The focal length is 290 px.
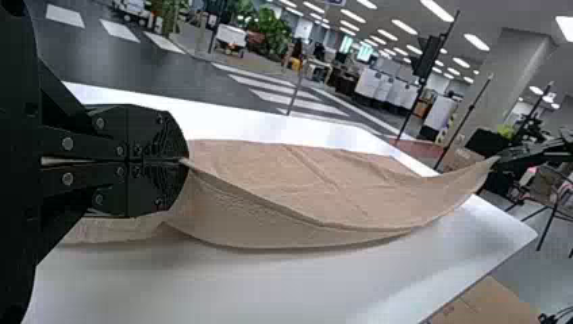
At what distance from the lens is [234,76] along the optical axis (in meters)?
5.901

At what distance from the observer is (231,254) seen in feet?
0.999

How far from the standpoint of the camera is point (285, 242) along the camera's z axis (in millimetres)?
331

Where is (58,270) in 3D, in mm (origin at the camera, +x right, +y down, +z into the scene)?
(-176, 85, 224)

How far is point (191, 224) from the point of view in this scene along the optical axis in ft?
0.947

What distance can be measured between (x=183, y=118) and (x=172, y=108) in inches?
1.66

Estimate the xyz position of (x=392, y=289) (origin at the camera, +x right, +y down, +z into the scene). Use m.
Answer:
(0.124, 0.151, 0.340)

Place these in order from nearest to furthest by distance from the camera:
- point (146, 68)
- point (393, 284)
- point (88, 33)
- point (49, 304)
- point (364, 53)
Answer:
point (49, 304) < point (393, 284) < point (146, 68) < point (88, 33) < point (364, 53)

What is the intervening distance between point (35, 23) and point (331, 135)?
18.651ft

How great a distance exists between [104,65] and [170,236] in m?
4.220

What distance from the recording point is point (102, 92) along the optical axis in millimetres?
539

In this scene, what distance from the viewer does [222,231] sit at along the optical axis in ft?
0.981

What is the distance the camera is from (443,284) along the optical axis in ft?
1.257

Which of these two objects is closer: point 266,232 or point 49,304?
point 49,304

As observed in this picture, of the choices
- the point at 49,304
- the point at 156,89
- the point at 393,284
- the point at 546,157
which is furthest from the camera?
the point at 156,89

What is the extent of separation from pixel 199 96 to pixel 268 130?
133.86 inches

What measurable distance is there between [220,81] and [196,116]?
4755mm

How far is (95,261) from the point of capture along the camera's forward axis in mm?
242

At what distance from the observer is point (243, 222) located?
308mm

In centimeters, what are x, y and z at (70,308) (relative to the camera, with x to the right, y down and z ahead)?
(-15.1, 10.4, 20.3)

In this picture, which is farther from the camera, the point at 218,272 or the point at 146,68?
the point at 146,68

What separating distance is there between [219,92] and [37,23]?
301.8 cm

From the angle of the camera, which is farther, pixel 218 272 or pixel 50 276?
pixel 218 272
